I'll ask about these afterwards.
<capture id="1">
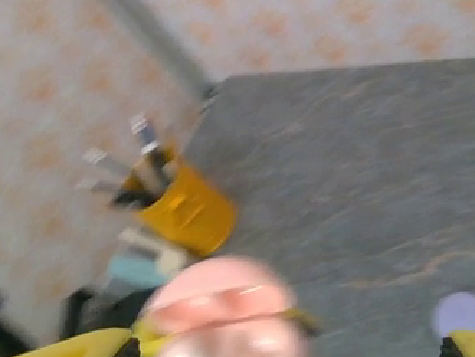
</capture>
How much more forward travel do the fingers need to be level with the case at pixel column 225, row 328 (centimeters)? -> About 7.1 cm.
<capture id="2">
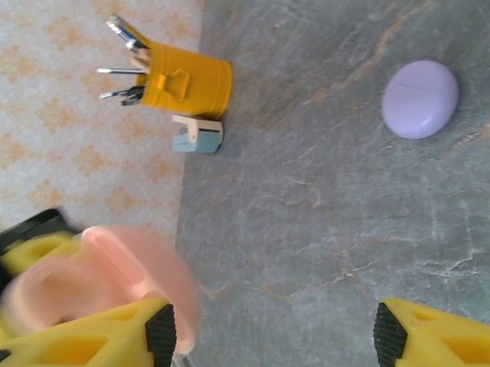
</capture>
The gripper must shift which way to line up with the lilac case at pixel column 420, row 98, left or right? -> Right.
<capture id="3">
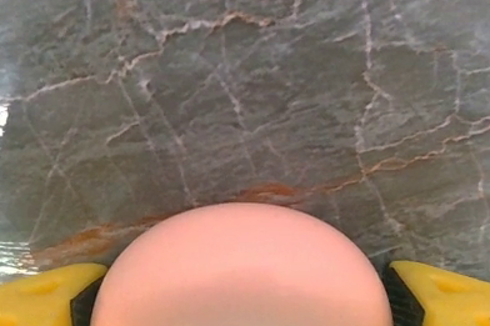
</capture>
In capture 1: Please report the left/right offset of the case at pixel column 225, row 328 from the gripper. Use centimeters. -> Left by 2.1 cm.
